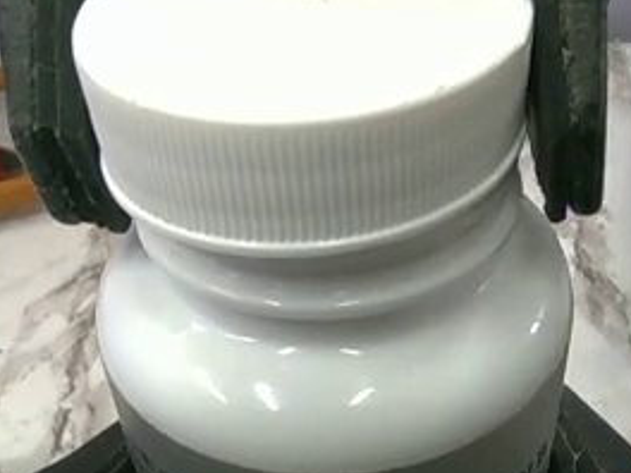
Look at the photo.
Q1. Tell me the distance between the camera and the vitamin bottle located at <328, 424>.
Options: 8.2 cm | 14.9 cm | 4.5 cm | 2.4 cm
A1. 8.2 cm

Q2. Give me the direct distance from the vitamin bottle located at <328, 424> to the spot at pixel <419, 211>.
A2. 2.1 cm

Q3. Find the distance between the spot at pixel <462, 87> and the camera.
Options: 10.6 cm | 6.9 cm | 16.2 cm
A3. 6.9 cm

